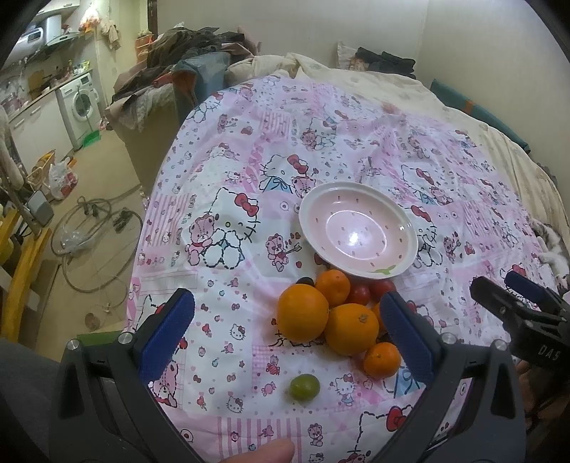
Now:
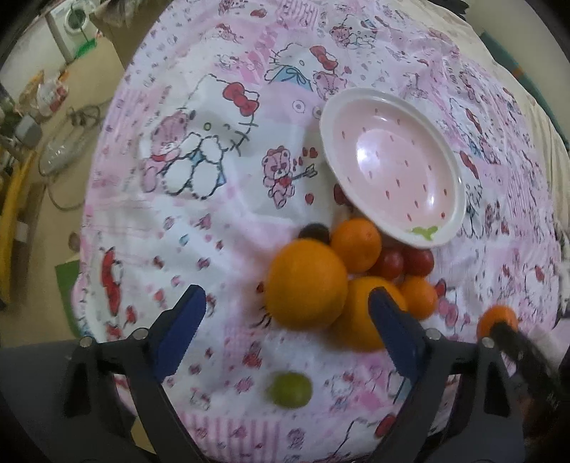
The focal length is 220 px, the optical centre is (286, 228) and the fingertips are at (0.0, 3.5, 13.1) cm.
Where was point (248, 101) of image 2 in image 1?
[251, 206]
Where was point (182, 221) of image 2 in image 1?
[218, 282]
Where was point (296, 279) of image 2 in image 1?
[293, 303]
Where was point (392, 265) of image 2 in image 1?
[361, 295]
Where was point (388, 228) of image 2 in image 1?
[355, 272]
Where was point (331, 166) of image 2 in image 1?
[310, 242]
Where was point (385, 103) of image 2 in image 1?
[345, 190]
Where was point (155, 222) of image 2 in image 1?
[201, 283]
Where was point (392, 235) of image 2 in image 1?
[358, 276]
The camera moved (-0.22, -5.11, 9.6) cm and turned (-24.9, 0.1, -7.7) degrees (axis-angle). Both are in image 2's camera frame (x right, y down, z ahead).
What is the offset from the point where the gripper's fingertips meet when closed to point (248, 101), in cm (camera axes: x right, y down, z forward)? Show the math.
In image 1: (251, 206)
Lens distortion: too large to triangulate
Depth by eye ≈ 18.6 cm
Right of the camera ≈ -3.7 cm
Down from the camera ≈ -12.4 cm
Offset = (right, down, depth) - fingertips = (-3.7, -12.4, 18.6) - (0.0, 3.5, 13.1) = (-3.7, -15.9, 5.5) cm
Between the fingers? no
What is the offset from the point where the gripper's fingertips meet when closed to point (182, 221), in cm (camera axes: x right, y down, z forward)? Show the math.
In image 1: (218, 282)
Lens distortion: too large to triangulate
Depth by eye ≈ 15.3 cm
Right of the camera ≈ -7.9 cm
Down from the camera ≈ -0.5 cm
Offset = (right, down, depth) - fingertips = (-7.9, -0.5, 15.3) - (0.0, 3.5, 13.1) = (-7.9, -4.0, 2.2) cm
Between the fingers? no
